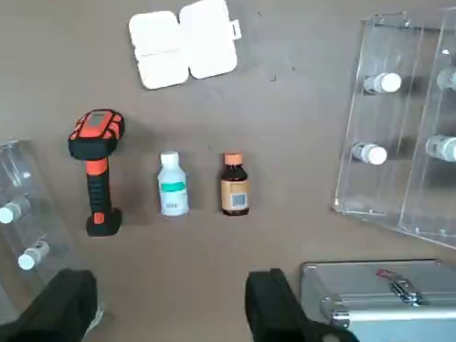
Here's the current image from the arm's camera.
How wide does the hand have to open to take the brown medicine bottle at pixel (234, 185)? Reply in plain English.
The brown medicine bottle at pixel (234, 185) measures 47 millimetres across.

Estimate the camera's range to the brown medicine bottle at pixel (234, 185). Reply in plain English.
From the lens, the brown medicine bottle at pixel (234, 185) is about 560 millimetres away.

Kindly provide the distance between the barcode scanner at pixel (98, 168) and the white medicine bottle at pixel (171, 185). Reply in plain English.
The 3D distance between the barcode scanner at pixel (98, 168) and the white medicine bottle at pixel (171, 185) comes to 115 millimetres.

Work out how far the barcode scanner at pixel (98, 168) is from the camera's viewpoint. Reply in plain English.
Seen from the camera, the barcode scanner at pixel (98, 168) lies at a depth of 518 millimetres.

Length of the straight line joining the brown medicine bottle at pixel (234, 185) and the white flat folded case at pixel (182, 40)? Reply in plain English.
Straight-line distance, the brown medicine bottle at pixel (234, 185) to the white flat folded case at pixel (182, 40): 238 millimetres.

Can you estimate how long the brown medicine bottle at pixel (234, 185) is? Reply in plain English.
Lengthwise, the brown medicine bottle at pixel (234, 185) comes in at around 100 millimetres.

How far off is the white medicine bottle at pixel (171, 185) from whoever took this picture? Reply in plain English.
The white medicine bottle at pixel (171, 185) has a depth from the camera of 559 millimetres.

